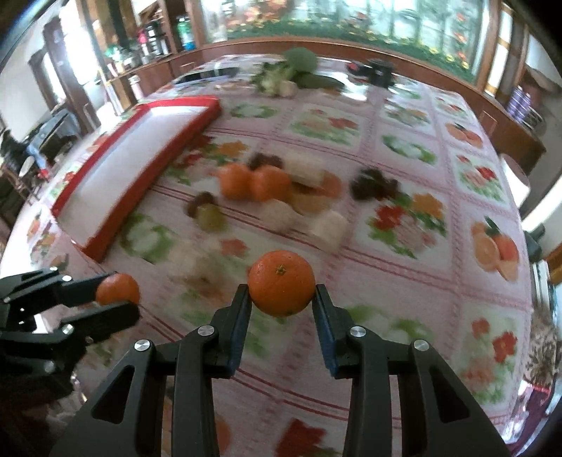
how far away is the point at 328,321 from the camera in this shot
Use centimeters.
9 centimeters.
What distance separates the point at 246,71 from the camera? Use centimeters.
43 centimeters.
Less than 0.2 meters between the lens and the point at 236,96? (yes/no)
No.
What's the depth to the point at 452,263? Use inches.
6 inches.
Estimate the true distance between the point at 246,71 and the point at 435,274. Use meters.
0.57 meters.
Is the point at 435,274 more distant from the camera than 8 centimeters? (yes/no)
Yes.
